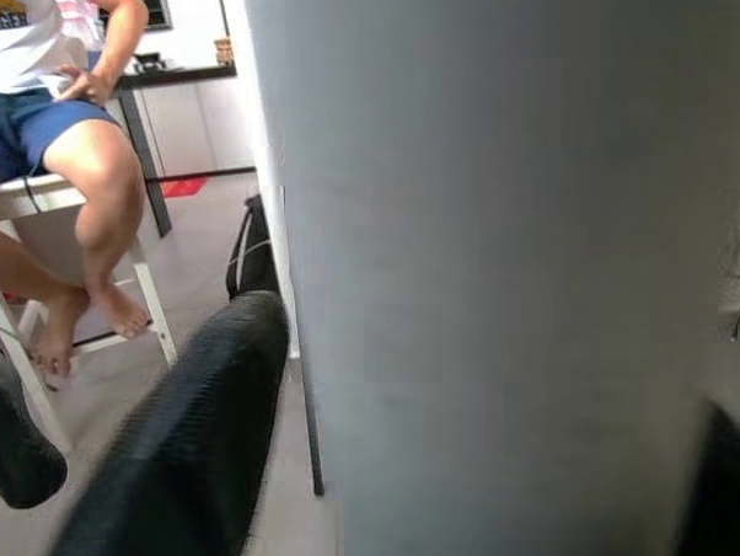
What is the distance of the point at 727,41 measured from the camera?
3.4cm

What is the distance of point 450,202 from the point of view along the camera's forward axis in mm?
39

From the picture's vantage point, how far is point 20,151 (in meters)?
0.963

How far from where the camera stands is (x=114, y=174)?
0.973m

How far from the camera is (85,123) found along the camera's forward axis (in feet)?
3.185

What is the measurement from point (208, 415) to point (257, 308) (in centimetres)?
2.7

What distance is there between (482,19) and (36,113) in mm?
1185

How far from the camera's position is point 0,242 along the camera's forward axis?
0.971 meters

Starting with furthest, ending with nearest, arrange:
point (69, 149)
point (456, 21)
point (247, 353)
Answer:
point (69, 149) → point (247, 353) → point (456, 21)

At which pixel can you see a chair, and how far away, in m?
(44, 198), 0.989 m

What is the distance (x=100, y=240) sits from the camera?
1.016 meters

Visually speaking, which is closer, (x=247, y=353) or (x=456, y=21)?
(x=456, y=21)

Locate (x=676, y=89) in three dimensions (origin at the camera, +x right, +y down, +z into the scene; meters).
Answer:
(0.022, -0.013, 0.035)

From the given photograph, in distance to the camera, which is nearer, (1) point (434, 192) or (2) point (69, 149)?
(1) point (434, 192)

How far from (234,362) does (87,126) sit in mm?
1092

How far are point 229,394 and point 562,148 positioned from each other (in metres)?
0.052

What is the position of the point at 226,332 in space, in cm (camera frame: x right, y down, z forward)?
(-2.2, 0.9, 7.7)

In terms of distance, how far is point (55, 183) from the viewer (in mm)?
984
